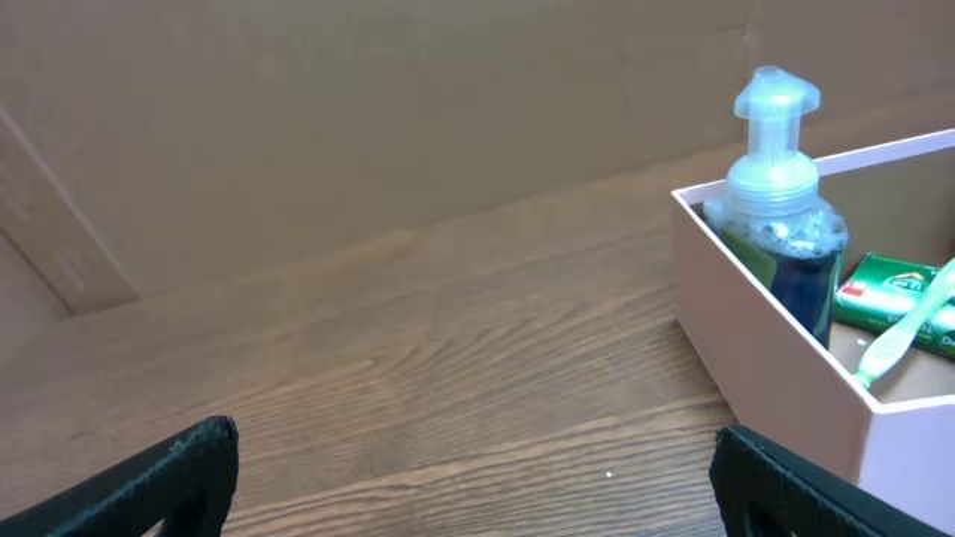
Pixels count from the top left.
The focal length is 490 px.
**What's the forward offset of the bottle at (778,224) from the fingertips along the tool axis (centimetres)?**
15.4cm

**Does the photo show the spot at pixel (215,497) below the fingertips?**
Yes

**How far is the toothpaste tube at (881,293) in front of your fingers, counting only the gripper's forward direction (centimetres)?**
18.8cm

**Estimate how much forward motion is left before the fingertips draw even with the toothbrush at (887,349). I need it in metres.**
0.151m

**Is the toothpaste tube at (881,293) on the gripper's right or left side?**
Right

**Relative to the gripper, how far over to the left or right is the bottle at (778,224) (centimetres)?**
Right: 14.8cm

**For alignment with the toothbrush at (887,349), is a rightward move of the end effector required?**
Yes

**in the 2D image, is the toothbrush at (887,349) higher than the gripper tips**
Yes

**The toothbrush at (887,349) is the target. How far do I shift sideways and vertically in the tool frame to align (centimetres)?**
Right: 22.8cm, down: 8.6cm

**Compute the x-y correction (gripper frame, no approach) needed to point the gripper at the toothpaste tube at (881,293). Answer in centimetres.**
Right: 24.6cm, down: 7.0cm

